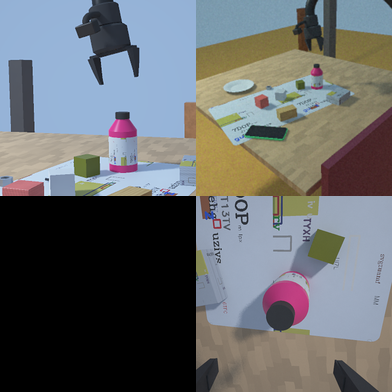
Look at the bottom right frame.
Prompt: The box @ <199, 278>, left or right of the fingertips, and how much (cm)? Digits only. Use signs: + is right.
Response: -13.0

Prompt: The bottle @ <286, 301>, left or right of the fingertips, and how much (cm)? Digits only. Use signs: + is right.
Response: +1.2

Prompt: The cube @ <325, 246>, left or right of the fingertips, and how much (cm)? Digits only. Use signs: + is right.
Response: +6.6

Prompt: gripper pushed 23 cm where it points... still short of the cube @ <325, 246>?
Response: no

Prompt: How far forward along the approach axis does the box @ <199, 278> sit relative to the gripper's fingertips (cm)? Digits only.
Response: 17.7

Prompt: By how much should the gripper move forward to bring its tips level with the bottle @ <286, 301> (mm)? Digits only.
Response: 79

